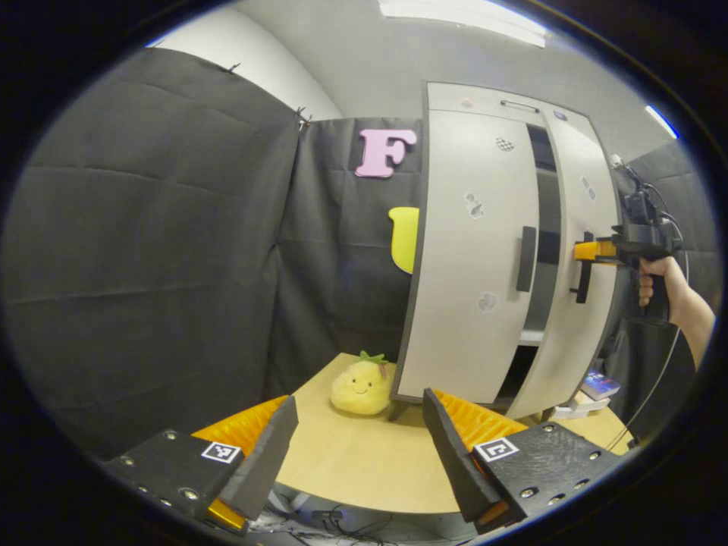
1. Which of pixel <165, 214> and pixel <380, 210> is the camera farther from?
Comparing pixel <165, 214> with pixel <380, 210>, the object at greater depth is pixel <380, 210>.
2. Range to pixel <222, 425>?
From the look of it, pixel <222, 425> is 3.4 inches from the camera.
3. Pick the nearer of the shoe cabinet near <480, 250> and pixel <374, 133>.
In this photo, of the shoe cabinet near <480, 250> and pixel <374, 133>, the one closer to the camera is the shoe cabinet near <480, 250>.
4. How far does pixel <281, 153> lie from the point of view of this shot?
The distance between the lens and pixel <281, 153> is 45.3 inches.
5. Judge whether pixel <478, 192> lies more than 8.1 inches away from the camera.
yes
